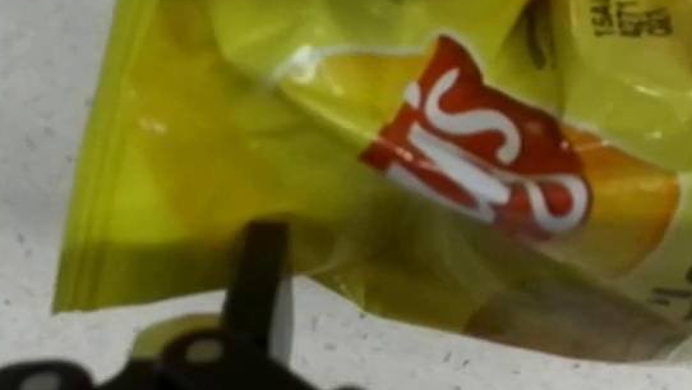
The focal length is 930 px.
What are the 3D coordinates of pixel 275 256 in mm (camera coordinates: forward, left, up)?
(139, 10, -9)

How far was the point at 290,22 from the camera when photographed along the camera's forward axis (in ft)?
0.412

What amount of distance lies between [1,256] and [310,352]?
7.7 centimetres

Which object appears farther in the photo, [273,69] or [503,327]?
[503,327]

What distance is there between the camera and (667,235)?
0.133m

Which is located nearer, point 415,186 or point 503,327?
point 415,186

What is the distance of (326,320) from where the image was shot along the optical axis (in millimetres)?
228

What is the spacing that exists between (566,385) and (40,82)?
0.146 meters

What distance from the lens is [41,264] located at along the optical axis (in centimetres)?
22.1

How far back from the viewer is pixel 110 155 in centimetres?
13.8

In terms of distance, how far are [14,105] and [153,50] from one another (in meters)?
0.073

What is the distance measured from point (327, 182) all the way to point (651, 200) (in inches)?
1.85

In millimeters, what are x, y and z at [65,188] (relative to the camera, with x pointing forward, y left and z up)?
(205, 61, 2)

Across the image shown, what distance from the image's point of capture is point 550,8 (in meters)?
0.133

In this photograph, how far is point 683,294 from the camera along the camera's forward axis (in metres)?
0.141

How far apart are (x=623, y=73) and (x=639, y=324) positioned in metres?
0.042

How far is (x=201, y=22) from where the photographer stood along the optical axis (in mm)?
129

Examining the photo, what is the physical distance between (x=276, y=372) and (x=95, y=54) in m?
0.099

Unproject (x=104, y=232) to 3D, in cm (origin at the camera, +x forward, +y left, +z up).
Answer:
(14.5, 3.7, -0.6)

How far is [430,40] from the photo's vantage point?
0.423 feet
